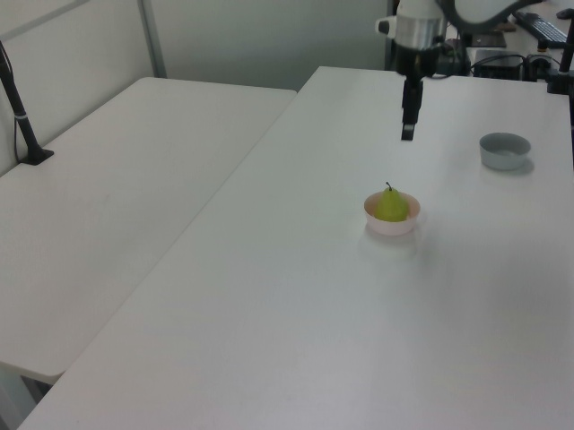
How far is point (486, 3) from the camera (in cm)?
77.7
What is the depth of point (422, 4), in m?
0.889
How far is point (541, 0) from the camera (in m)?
0.771
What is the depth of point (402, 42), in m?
0.937
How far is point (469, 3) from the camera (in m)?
0.782
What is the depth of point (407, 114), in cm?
108.8
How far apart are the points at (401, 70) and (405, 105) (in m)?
0.065
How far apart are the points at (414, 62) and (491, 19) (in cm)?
17.3
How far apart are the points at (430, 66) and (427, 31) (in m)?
0.066
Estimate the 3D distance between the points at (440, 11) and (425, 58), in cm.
8.0
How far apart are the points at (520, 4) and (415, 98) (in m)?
0.227
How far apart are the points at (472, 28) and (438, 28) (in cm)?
10.7
